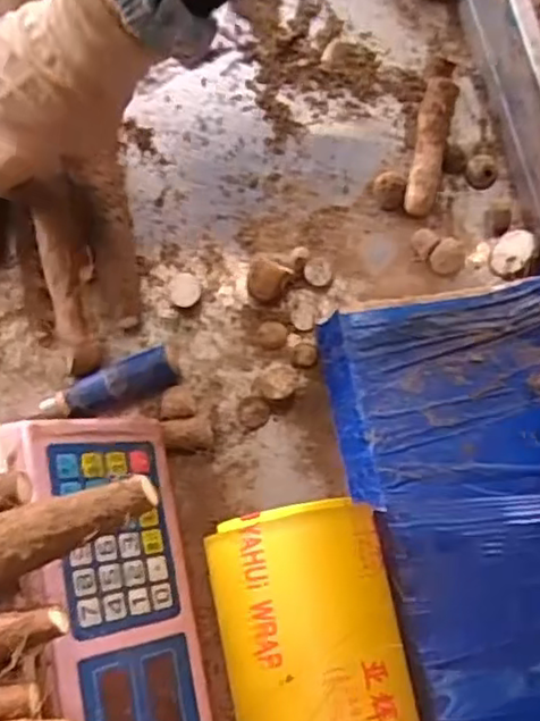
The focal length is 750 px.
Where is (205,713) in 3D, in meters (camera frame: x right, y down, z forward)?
(-0.039, 0.213, 0.444)

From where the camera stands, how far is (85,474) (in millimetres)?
454

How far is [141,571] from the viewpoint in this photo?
45.3 centimetres

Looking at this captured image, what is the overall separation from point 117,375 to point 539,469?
0.926ft

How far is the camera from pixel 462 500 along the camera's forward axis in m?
0.456

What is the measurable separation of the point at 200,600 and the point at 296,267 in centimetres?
24.4

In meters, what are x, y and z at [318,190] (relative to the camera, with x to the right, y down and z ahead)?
(0.036, -0.128, 0.568)

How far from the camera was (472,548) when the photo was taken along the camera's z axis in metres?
0.447

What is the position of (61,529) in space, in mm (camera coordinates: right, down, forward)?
(-96, 79, 348)

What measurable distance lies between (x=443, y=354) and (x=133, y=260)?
229mm

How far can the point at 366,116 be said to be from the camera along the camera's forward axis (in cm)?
59.1

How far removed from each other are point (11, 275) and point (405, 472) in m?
0.318

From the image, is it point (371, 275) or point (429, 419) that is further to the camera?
point (371, 275)

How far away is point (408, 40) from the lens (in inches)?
23.81

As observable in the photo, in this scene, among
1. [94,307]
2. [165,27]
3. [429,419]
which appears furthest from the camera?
[94,307]

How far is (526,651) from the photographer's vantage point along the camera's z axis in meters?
0.432

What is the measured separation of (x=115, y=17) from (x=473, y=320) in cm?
27.7

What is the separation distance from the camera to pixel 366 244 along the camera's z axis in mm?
560

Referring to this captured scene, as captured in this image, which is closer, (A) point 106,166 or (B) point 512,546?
(B) point 512,546

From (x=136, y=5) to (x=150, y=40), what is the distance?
0.067 ft

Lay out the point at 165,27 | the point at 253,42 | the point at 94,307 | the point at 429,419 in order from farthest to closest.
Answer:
the point at 253,42 > the point at 94,307 > the point at 429,419 > the point at 165,27

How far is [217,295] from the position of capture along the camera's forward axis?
54.8cm
